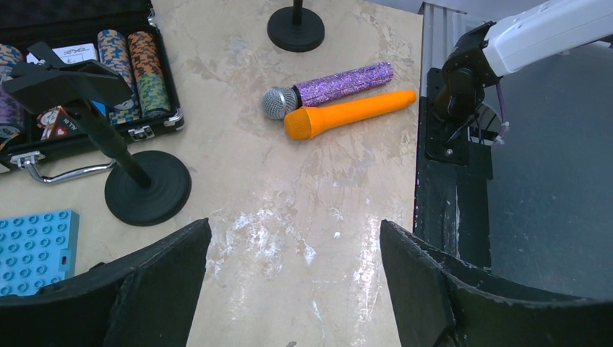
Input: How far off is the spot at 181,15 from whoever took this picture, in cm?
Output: 58.4 centimetres
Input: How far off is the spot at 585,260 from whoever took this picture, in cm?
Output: 45.2 centimetres
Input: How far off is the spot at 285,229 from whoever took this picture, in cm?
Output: 43.0 centimetres
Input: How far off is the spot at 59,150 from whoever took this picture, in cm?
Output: 41.3 centimetres
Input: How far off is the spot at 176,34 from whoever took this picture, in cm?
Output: 56.2 centimetres
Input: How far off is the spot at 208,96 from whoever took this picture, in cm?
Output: 51.1 centimetres
